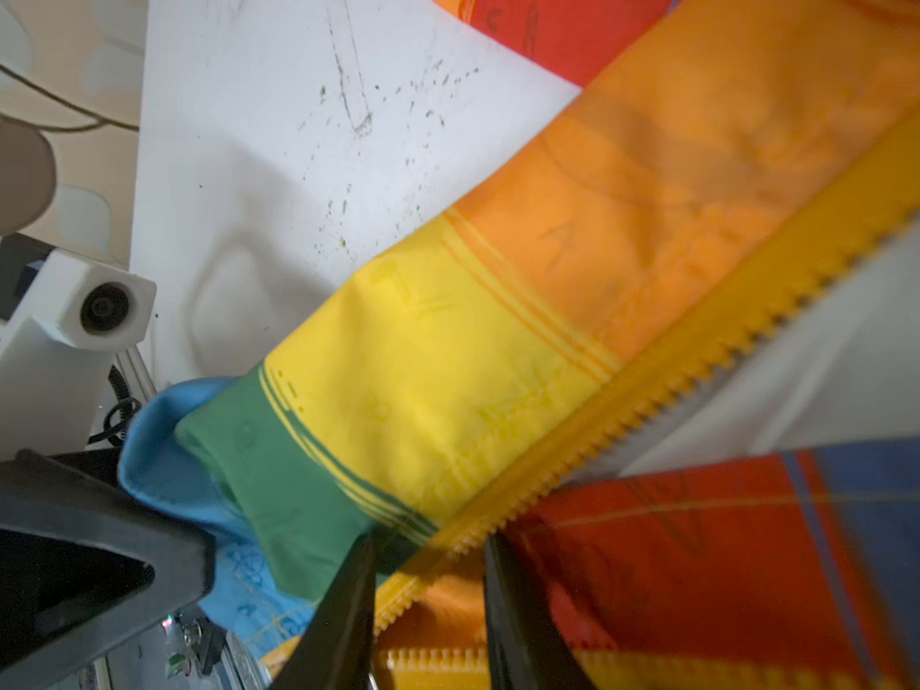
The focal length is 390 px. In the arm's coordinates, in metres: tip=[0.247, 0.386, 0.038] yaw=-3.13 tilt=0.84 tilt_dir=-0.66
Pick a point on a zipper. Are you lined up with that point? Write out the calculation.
Zipper: at (865, 209)
Going straight down, the gripper lands at: (424, 556)
Gap right in the picture ≈ 0.075 m
Gap up in the picture ≈ 0.067 m
Picture right, in the arm's axes = (cos(yaw), sin(yaw)) = (cos(-3.13), sin(-3.13)) = (-1.000, -0.012)
Picture up, in the arm's axes = (-sin(yaw), cos(yaw)) = (0.012, -1.000)
Move = gap right × picture right + gap up × picture up = 0.075 × (-1.000, -0.012) + 0.067 × (0.012, -1.000) = (-0.074, -0.068) m
Target = tip + move = (0.247, 0.386) + (-0.074, -0.068) = (0.173, 0.318) m
Distance to move = √((-0.074)² + (-0.068)²) = 0.100 m
Lined up (within 0.02 m)? 0.100 ≥ 0.02, so no
